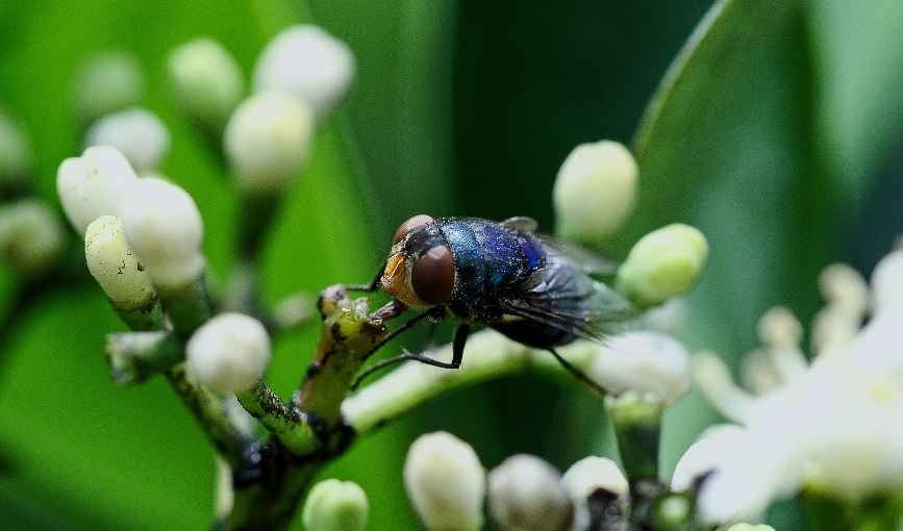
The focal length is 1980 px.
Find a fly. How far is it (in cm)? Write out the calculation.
Pixel: (498, 285)
Opposite edges: (350, 287), (635, 310)
Apparent span = sqrt((635 - 350)^2 + (310 - 287)^2) = 286 px
True span: about 1.0 cm
Depth = focal length * true span / apparent span = 1980 * 1.0 / 286 = 6.9 cm
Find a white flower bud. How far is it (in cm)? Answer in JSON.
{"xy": [164, 231], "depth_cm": 6.1}
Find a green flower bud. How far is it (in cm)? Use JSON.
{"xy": [121, 274], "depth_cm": 6.1}
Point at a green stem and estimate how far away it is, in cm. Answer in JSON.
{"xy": [444, 380], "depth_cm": 6.6}
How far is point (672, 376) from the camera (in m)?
0.068
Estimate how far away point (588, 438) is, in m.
0.076
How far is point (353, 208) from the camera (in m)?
0.085
